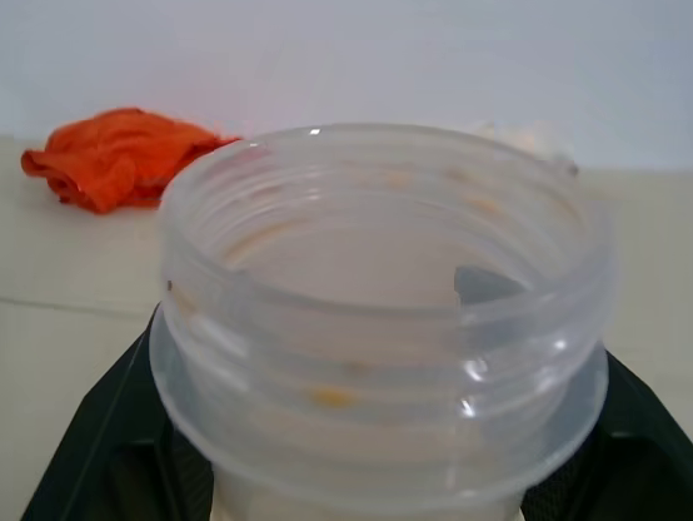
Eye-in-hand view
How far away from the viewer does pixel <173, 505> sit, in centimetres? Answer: 6.4 centimetres.
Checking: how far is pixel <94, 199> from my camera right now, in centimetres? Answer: 47.0 centimetres.
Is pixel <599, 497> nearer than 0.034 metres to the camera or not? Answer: No.
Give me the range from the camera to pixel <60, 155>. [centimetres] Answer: 50.4 centimetres.
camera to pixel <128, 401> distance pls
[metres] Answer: 0.064 metres.
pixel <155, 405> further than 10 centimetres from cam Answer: No.
